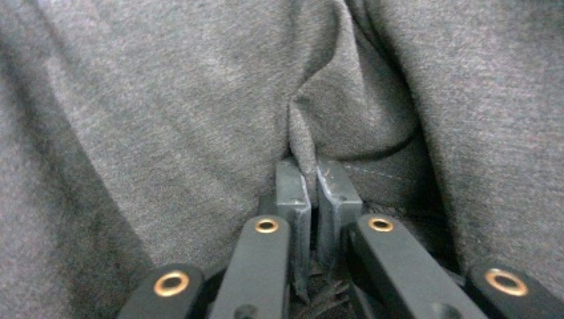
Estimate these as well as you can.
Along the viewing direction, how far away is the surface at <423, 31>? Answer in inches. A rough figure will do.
I'd say 4 in.

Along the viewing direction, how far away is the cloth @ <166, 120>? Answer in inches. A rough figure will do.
I'd say 4 in.

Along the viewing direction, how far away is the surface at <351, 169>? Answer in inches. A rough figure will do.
I'd say 4 in.

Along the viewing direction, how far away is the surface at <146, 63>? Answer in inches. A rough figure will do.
I'd say 4 in.

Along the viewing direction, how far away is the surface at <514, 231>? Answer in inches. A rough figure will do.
I'd say 3 in.

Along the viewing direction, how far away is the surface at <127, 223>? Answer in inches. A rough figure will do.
I'd say 4 in.

